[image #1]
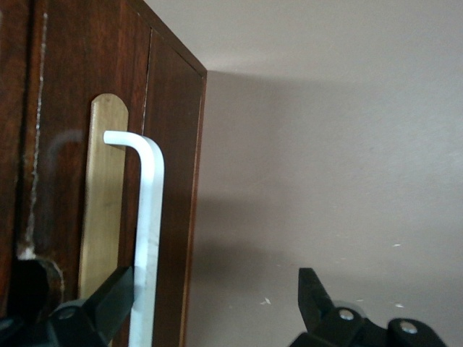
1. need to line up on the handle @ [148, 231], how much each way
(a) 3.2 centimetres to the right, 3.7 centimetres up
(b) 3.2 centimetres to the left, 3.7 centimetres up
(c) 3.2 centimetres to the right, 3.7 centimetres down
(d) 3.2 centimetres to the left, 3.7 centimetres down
(b)
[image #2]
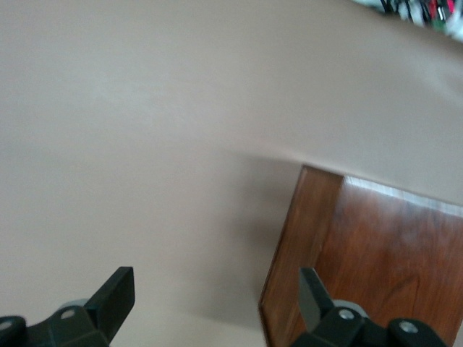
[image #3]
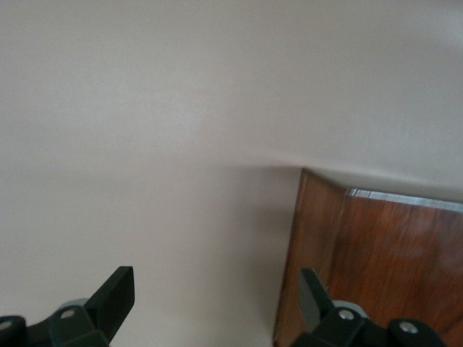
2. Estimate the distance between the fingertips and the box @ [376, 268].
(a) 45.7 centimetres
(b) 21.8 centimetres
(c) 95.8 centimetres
(b)
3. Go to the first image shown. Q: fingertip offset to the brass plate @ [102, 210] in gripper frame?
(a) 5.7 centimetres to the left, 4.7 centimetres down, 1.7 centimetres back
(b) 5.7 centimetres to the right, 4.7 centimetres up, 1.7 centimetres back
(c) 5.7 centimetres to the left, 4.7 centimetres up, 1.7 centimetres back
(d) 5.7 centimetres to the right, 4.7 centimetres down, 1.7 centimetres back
(c)
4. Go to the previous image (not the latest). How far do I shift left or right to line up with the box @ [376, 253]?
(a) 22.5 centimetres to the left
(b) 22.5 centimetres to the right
(b)
